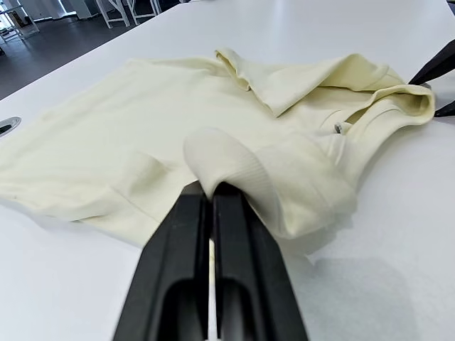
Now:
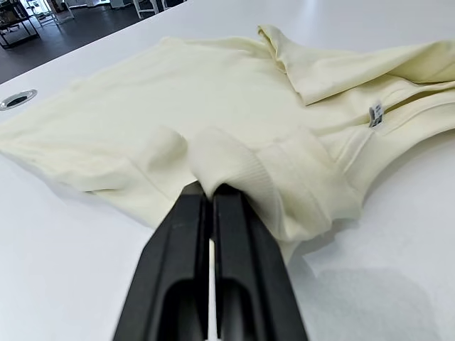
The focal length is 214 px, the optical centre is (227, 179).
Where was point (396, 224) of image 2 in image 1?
[379, 217]
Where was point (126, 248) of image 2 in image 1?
hidden
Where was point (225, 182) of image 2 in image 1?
moved
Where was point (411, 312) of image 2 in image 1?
[400, 294]
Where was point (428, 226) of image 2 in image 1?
[407, 217]
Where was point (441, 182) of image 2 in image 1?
[414, 176]
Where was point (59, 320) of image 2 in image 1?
out of view
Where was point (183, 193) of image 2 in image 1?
on the gripper
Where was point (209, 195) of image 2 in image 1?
on the gripper
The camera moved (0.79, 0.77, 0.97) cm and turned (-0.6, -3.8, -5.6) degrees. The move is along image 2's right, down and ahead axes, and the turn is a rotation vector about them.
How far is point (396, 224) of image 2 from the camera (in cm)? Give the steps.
Match in image 1: (379, 217)
Lens distortion: small
Without the rotation = (379, 217) rotated by (0.6, 3.8, 5.6) degrees = (396, 233)
Parallax in y = 233 - 224 = 9 px, too small to triangulate
Estimated depth ≈ 12.8 cm
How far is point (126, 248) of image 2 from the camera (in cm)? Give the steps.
Match in image 1: hidden, so can't triangulate
Estimated depth ≈ 14.2 cm
